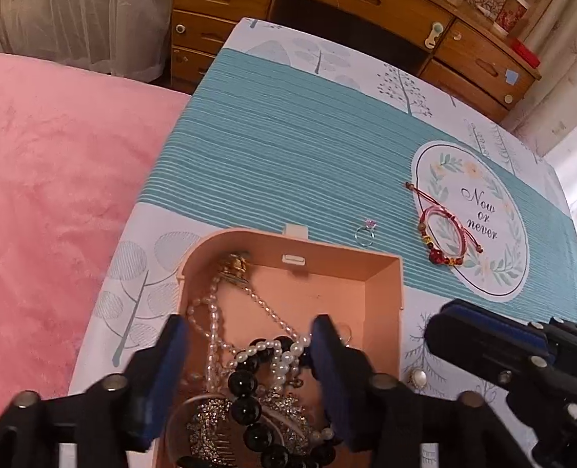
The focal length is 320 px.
[request] does the counter located at (259, 160) sit closer to the lens than the open peach plastic box located at (382, 283) does
[reply] Nope
[request] Find the depth of the small pale stud located at (419, 378). Reply in plain English.
[reply] The camera is 21 cm from the small pale stud located at (419, 378).
[request] Say the depth of the glittery rhinestone comb located at (207, 431). Reply in plain English.
[reply] I'd say 15 cm.
[request] how far is the counter located at (259, 160) from the small pale stud located at (419, 378) in real life
Reply in plain English.
[reply] About 22 cm apart.
[request] Estimate, in the real 3D scene, the distance from the spot at (335, 145) to the glittery rhinestone comb located at (207, 431). Reply in plain English.
[reply] About 27 cm.
